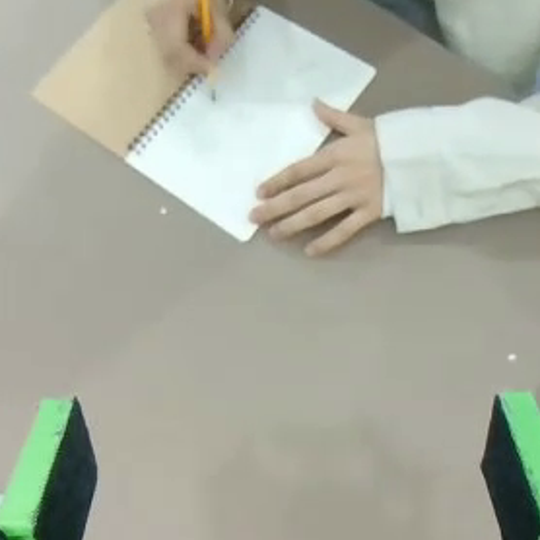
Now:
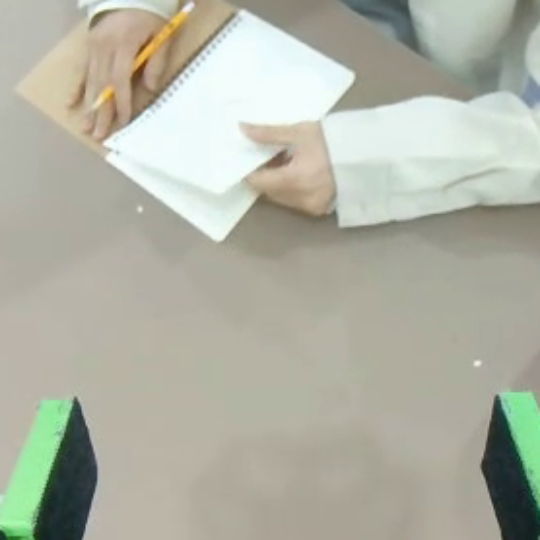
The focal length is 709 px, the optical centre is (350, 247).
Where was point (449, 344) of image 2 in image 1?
[483, 337]
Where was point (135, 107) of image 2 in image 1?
[156, 108]
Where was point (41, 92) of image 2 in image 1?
[59, 95]
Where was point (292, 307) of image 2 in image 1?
[322, 306]
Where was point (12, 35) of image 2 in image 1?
[24, 40]
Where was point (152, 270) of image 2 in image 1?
[178, 273]
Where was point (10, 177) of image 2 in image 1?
[29, 184]
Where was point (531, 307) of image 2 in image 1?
out of view
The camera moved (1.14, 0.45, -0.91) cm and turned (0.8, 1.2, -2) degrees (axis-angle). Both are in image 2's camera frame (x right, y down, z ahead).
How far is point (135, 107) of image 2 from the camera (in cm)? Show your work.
Match in image 1: (156, 108)
Lens distortion: too large to triangulate
Estimated depth ≈ 65.0 cm
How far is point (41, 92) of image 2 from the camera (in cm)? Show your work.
Match in image 1: (59, 95)
Lens distortion: too large to triangulate
Estimated depth ≈ 65.6 cm
